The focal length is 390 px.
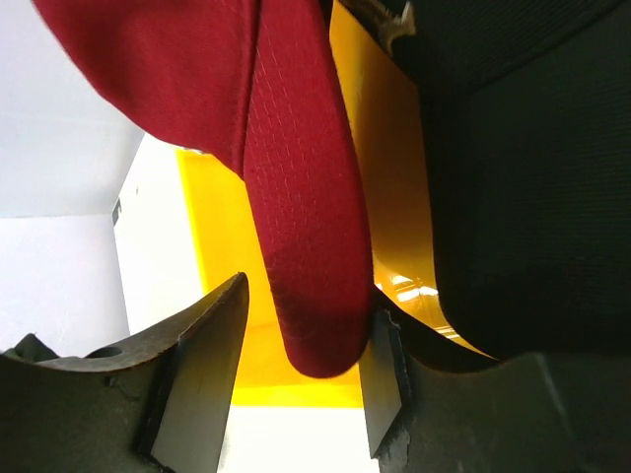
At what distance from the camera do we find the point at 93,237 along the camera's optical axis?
2.993 feet

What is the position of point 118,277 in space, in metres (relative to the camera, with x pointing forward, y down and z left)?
(0.919, 0.084, 0.472)

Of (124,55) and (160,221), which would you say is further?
(160,221)

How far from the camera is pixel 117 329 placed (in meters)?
0.886

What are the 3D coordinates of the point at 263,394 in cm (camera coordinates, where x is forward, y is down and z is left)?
(23.7, 9.4, 3.2)

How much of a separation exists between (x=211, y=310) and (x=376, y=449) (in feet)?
0.183

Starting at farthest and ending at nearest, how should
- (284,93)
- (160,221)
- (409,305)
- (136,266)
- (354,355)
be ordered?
(136,266) → (160,221) → (409,305) → (354,355) → (284,93)

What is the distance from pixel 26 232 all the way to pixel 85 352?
11.64 inches

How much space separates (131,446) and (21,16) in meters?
0.531

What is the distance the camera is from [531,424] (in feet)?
0.120

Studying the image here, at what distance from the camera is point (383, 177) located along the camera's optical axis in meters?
0.219

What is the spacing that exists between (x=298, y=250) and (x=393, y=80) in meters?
0.132

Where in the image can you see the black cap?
[532, 197]

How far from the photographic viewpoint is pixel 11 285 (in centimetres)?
80.1

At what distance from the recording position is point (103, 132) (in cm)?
64.4

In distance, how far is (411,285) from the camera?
21.0 centimetres

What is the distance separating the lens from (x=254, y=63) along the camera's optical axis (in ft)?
0.339

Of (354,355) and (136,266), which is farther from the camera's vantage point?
(136,266)
